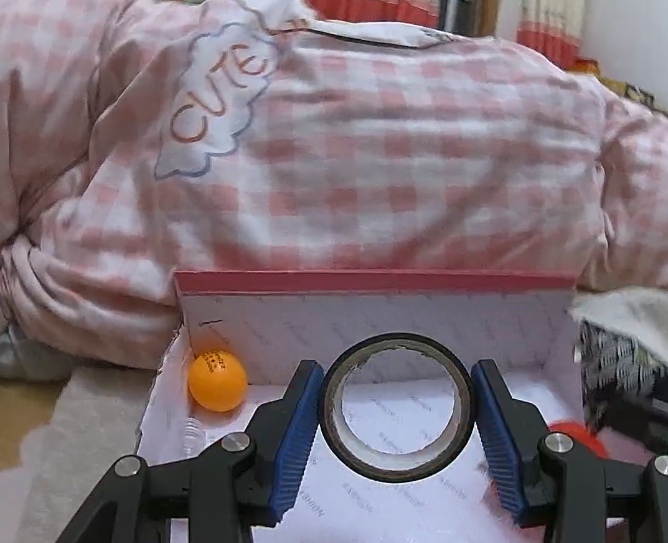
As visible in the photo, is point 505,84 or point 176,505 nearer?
point 176,505

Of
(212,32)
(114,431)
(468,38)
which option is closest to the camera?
(114,431)

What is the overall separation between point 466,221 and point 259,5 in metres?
0.248

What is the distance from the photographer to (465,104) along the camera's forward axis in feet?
0.794

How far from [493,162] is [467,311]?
10.6cm

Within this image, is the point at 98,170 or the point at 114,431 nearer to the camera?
the point at 114,431

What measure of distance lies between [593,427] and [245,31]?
33.6cm

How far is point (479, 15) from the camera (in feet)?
7.128

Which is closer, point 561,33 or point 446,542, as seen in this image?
point 446,542

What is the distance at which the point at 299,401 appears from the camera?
9.9cm

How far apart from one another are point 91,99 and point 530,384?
0.433m

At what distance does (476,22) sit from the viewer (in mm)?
2210

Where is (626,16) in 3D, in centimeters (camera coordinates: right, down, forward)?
(183.6, -172.6, 152.8)

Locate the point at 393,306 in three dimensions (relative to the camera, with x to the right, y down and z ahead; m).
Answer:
(0.037, 0.022, 0.237)

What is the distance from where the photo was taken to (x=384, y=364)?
26.2 cm

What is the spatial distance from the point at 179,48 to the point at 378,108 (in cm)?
15.4

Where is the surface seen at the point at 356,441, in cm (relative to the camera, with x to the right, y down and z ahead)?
(0.6, 5.5, 11.5)

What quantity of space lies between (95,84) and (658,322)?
0.580 meters

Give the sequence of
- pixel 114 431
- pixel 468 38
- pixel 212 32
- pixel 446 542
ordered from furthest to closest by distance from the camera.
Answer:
pixel 468 38, pixel 212 32, pixel 114 431, pixel 446 542

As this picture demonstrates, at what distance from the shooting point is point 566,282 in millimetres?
233

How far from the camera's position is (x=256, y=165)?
23.6 centimetres

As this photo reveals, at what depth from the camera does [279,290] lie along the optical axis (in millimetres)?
227

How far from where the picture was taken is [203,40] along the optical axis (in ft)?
0.744
